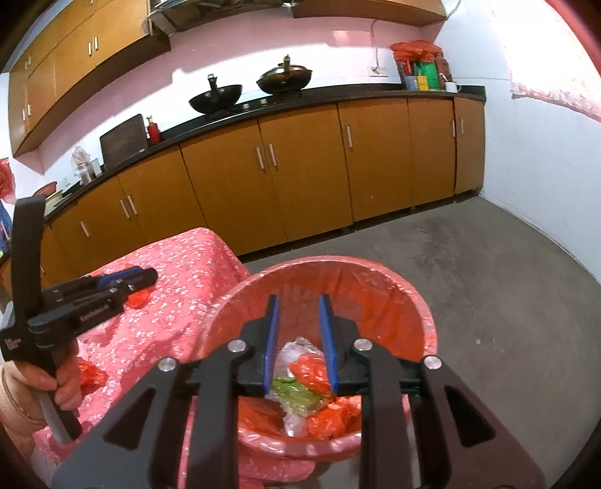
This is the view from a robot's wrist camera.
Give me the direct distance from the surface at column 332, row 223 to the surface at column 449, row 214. About 0.79 meters, straight-line.
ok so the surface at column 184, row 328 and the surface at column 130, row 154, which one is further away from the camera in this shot The surface at column 130, row 154 is deeper.
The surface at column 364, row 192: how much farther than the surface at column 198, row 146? The gap is 0.28 meters.
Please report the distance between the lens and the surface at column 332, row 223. Depth: 1.25 meters.
